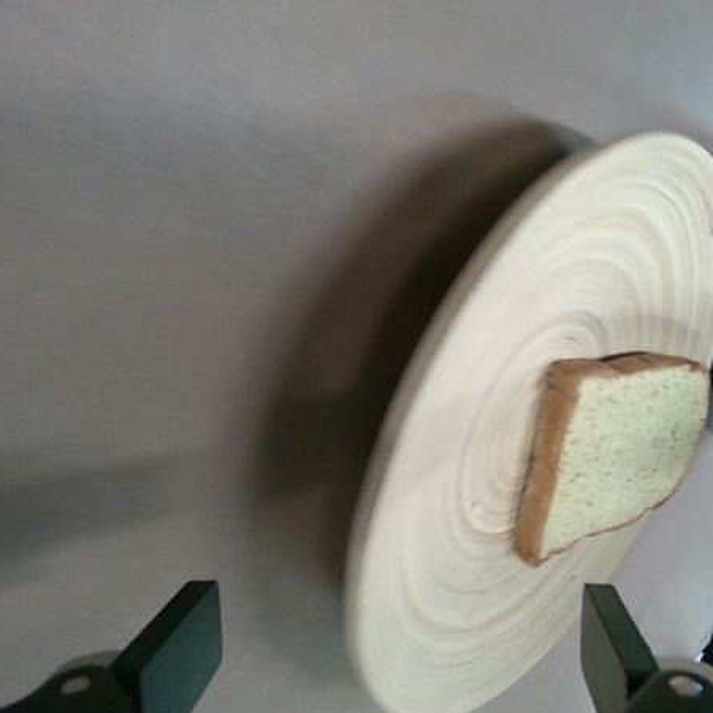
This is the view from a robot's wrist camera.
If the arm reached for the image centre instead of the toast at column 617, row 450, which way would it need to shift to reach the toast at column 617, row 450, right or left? Right.
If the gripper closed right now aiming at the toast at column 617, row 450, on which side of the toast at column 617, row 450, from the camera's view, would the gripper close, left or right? Left.
